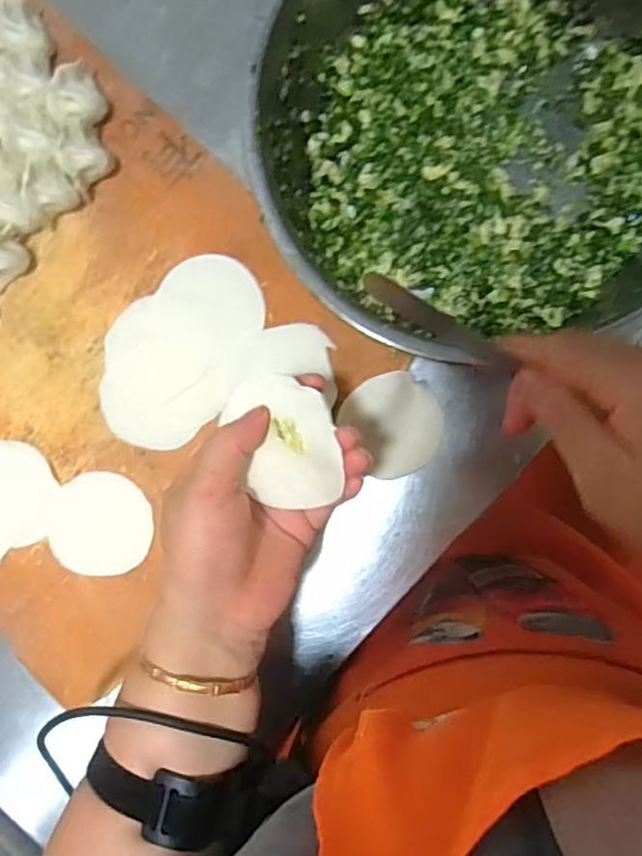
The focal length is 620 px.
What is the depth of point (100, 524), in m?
0.449
